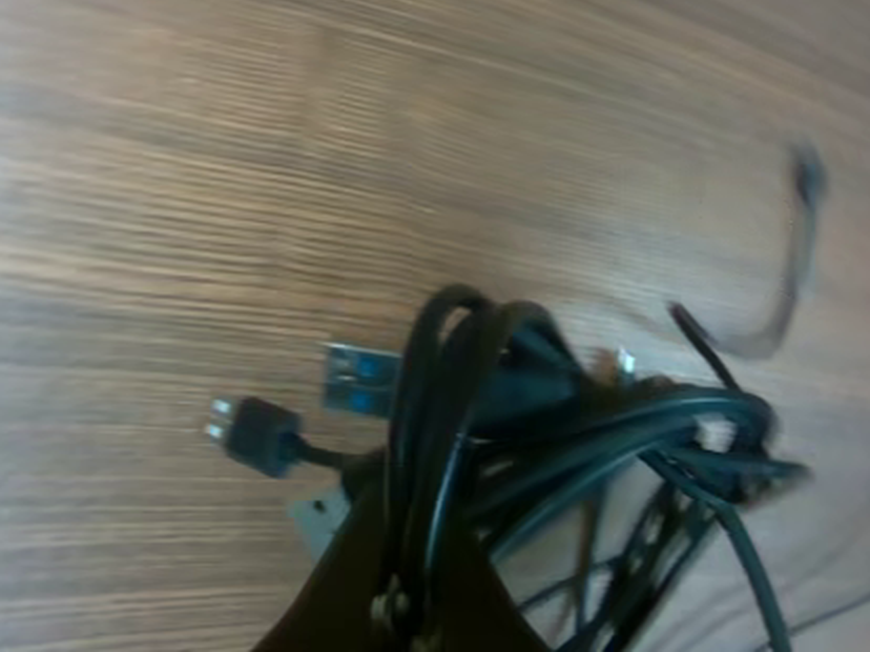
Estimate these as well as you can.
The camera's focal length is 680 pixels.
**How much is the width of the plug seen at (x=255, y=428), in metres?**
0.020

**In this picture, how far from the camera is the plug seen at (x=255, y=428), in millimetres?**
215

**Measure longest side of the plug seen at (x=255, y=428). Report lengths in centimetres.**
2.8

